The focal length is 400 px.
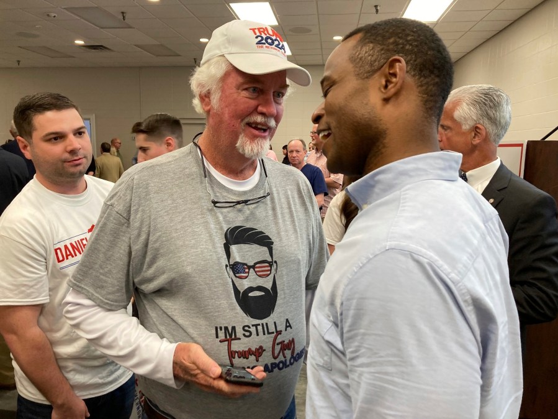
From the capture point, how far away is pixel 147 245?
1097mm

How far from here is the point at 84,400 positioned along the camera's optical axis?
1.40 meters

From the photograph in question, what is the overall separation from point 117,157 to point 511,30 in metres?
7.80

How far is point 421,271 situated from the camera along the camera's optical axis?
1.85ft

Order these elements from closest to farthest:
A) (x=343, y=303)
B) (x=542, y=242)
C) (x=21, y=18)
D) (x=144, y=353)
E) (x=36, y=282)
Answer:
1. (x=343, y=303)
2. (x=144, y=353)
3. (x=36, y=282)
4. (x=542, y=242)
5. (x=21, y=18)

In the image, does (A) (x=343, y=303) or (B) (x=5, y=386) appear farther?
(B) (x=5, y=386)

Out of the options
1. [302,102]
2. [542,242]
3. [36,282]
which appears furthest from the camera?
[302,102]

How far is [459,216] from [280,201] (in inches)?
27.7

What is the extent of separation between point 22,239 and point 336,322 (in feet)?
3.64

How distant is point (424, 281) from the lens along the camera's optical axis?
1.85ft

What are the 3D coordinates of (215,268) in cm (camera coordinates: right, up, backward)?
(-17, -16, -109)

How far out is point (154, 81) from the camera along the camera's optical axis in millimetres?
10516

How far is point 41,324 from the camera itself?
1349 millimetres

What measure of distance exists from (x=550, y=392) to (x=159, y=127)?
304 centimetres

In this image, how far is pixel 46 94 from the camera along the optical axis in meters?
1.60

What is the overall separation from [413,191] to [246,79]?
2.43ft

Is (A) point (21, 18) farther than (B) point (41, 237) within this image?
Yes

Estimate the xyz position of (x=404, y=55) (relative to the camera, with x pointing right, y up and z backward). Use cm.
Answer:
(23, 28, -72)

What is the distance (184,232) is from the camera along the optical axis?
3.61 ft

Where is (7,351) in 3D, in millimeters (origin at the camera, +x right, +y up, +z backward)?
(-1775, -928, -2635)

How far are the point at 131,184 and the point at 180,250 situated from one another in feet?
0.75

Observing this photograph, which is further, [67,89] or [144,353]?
[67,89]

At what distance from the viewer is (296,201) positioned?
1.32m
